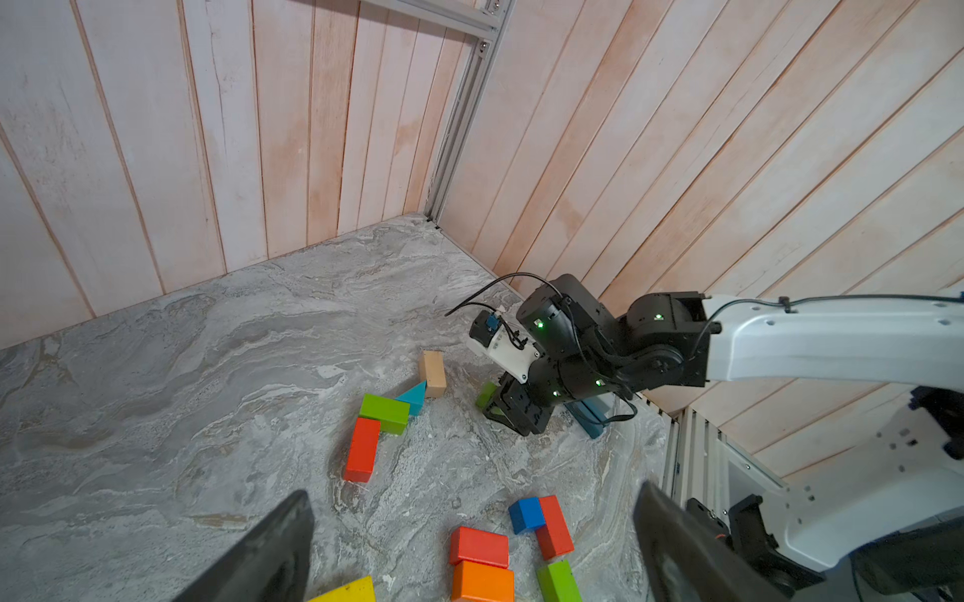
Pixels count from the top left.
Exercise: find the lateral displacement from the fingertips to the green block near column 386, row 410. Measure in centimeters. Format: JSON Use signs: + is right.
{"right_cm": -11}
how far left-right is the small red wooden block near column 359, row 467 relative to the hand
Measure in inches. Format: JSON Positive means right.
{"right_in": -5}
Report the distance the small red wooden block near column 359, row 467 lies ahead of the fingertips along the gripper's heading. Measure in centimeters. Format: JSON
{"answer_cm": 20}
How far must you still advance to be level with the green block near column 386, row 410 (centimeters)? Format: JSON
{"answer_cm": 26}
